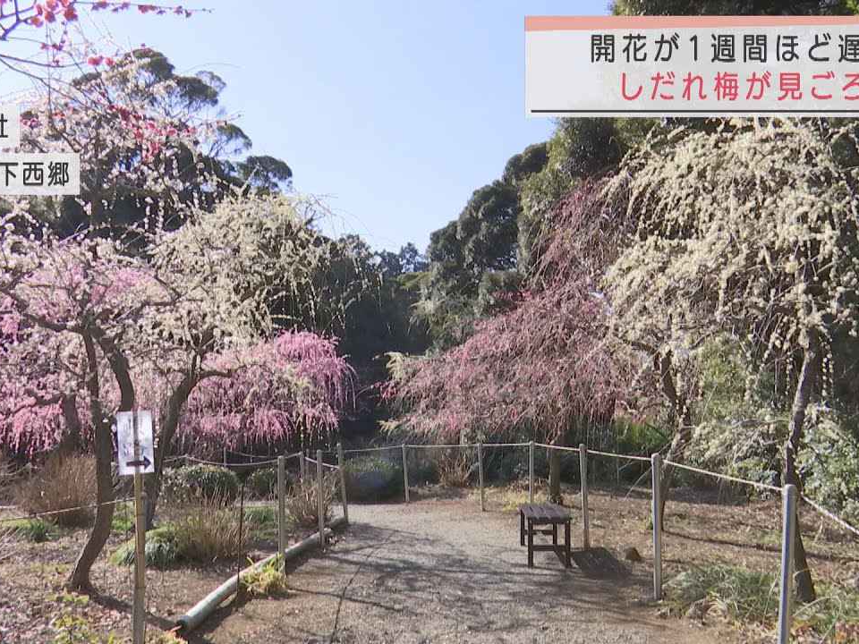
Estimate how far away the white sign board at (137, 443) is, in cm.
328.1
